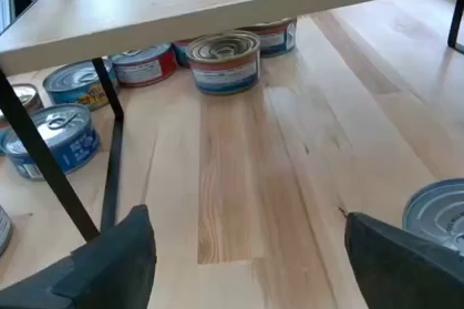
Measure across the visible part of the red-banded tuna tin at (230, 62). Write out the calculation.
Physical size ≈ 8.0 cm
Edge pixels: (192, 69), (258, 57)
Size in pixels = √((258 − 192)² + (69 − 57)²) = 67 px
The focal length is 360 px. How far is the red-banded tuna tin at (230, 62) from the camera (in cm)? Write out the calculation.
Distance = focal length × physical size / size in pixels = 360 × 8.0 / 67 = 43.0 cm
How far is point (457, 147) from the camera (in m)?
0.29
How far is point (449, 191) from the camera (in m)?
0.25
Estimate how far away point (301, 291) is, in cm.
21.4
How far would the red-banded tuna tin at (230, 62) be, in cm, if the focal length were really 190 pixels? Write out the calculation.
Distance = focal length × physical size / size in pixels = 190 × 8.0 / 67 = 22.7 cm
